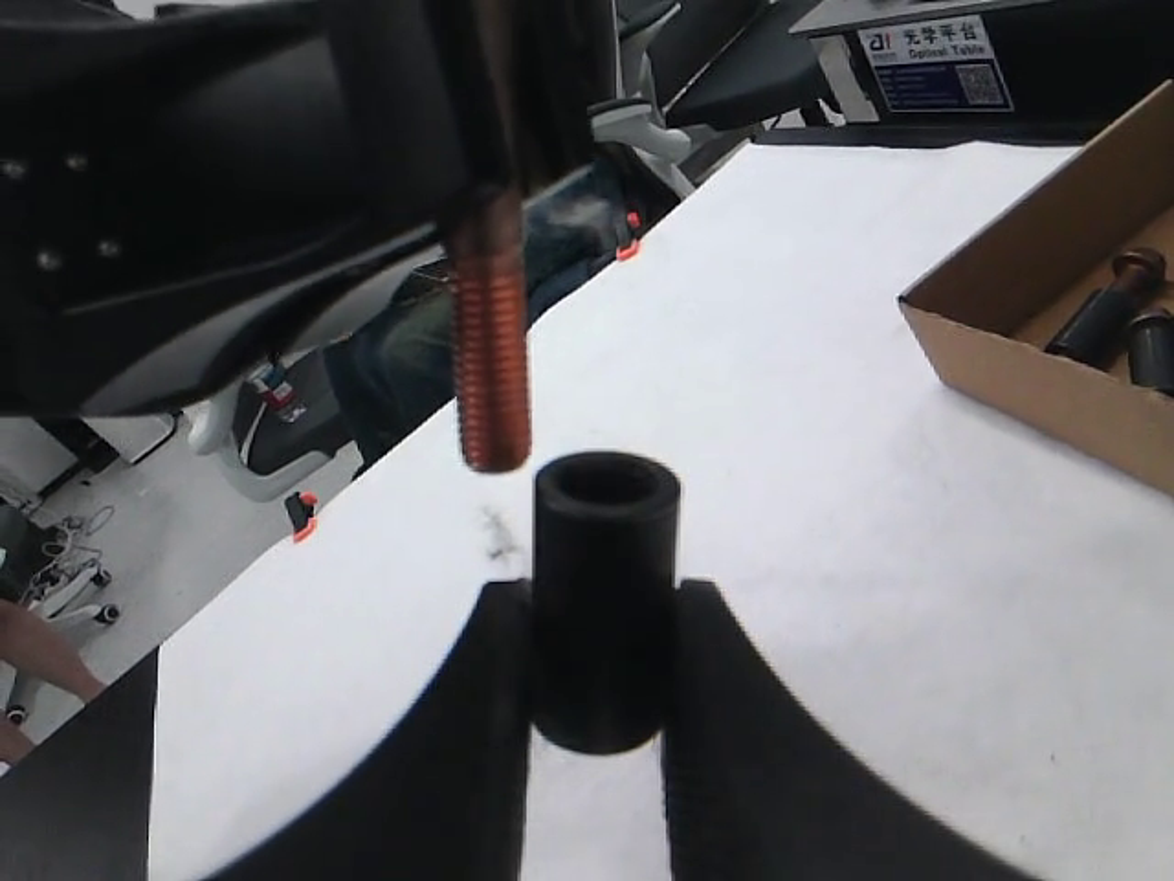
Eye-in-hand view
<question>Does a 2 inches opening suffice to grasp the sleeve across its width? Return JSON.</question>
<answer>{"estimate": true}</answer>
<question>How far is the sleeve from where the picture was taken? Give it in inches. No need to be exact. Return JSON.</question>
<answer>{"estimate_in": 4}</answer>
